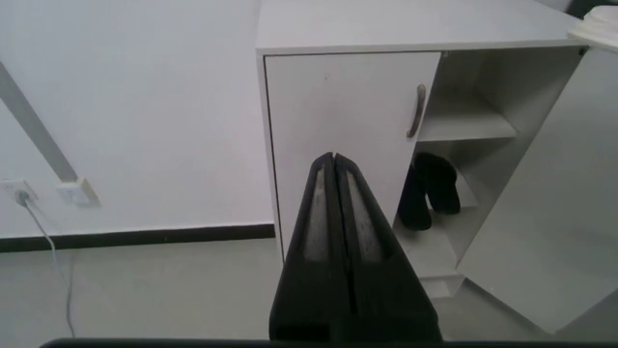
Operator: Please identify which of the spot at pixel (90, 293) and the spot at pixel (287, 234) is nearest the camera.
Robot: the spot at pixel (287, 234)
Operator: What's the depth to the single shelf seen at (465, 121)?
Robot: 60.6 centimeters
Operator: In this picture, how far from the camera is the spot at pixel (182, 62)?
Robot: 63.3 centimeters
